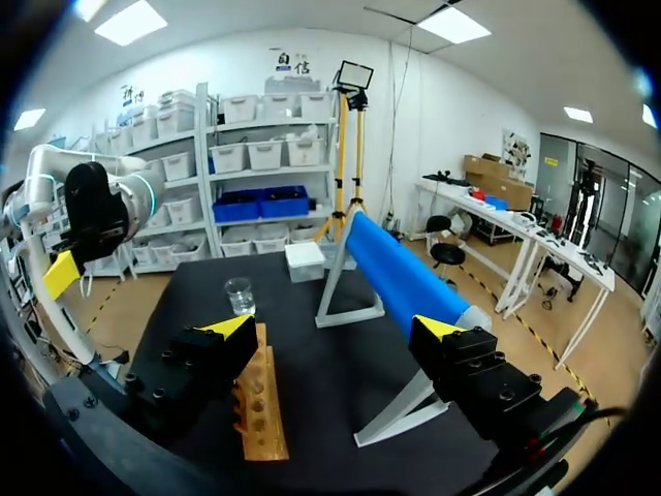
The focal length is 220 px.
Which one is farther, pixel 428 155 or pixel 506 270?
pixel 428 155

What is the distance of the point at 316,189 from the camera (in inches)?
94.65

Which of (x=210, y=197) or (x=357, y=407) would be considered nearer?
(x=357, y=407)

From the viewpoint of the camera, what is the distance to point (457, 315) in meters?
0.148

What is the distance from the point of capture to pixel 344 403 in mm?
297

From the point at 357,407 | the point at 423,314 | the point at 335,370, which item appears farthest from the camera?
the point at 335,370

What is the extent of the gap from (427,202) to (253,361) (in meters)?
2.958

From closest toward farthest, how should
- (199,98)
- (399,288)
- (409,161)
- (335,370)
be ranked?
(399,288) → (335,370) → (199,98) → (409,161)

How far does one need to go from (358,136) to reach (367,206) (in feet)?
3.135

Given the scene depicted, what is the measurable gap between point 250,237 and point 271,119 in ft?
3.803

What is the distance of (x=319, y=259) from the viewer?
0.621 metres

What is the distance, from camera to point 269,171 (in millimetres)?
1658

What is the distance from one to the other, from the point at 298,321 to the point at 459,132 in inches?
131.07

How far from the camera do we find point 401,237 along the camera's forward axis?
277.5 centimetres

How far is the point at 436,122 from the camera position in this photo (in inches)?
94.98

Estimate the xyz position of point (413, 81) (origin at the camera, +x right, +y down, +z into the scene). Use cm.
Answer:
(100.5, -204.9, 210.6)

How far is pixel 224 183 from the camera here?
209.9cm

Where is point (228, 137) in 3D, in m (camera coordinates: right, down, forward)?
(-1.074, -1.041, 1.837)

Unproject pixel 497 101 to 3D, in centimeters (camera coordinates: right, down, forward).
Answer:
(287.7, -247.3, 244.5)

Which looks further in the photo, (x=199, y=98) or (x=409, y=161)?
(x=409, y=161)

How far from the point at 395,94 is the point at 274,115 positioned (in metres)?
1.542

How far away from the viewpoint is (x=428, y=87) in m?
2.172

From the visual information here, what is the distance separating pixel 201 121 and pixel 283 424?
77.17 inches
